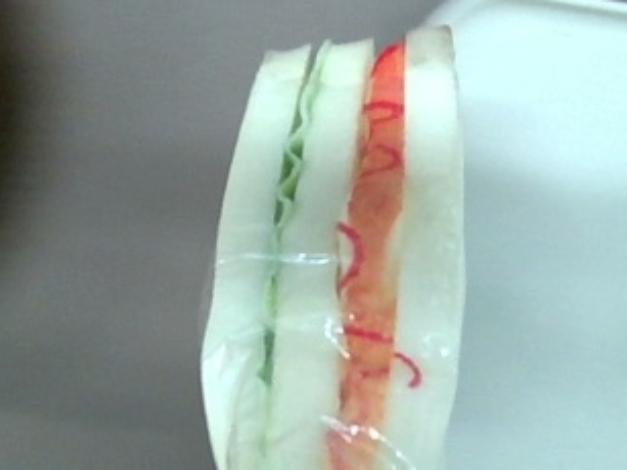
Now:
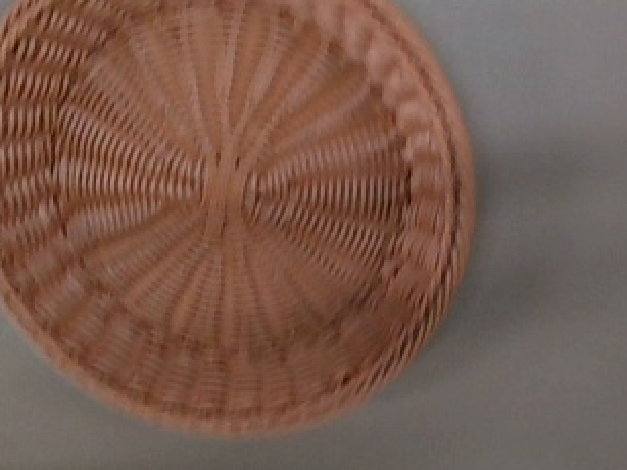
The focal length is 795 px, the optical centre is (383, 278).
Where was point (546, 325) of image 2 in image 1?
[104, 388]
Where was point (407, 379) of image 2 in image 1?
out of view
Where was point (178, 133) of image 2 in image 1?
out of view
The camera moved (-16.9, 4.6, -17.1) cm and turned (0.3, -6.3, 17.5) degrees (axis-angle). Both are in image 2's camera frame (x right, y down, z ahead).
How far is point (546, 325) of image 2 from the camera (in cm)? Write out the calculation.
In image 1: (104, 388)
Lens distortion: small
Without the rotation = (104, 388) rotated by (-0.3, 6.3, -17.5) degrees = (242, 453)
Parallax in x = 242 - 546 = -304 px
Pixels from centre = 242 - 383 = -141 px
Depth = (focal length × move right - pixels from centre × move ahead) / parallax = (795 × (-16.9) - (-141) × (-17.1)) / (-304) = (-13435.5 - 2411.1) / (-304) = -15846.6 / (-304) = 52.1 cm
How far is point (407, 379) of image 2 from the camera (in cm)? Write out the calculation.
In image 1: out of view, so can't triangulate
Estimated depth ≈ 53.5 cm
